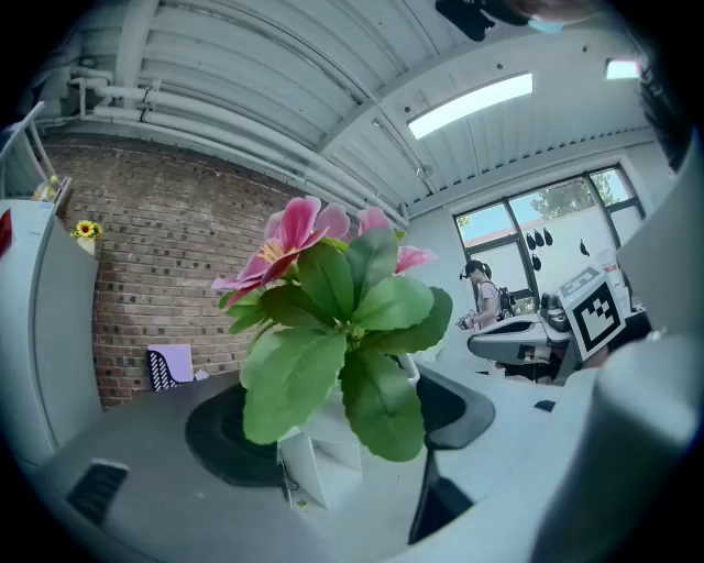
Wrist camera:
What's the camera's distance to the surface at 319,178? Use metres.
approximately 1.499 m
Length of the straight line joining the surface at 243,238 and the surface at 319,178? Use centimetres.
approximately 94.7 cm
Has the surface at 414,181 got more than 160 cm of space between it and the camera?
yes
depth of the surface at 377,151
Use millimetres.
approximately 1641 mm
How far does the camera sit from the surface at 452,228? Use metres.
approximately 2.396 m
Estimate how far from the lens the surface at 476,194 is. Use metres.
approximately 2.140 m
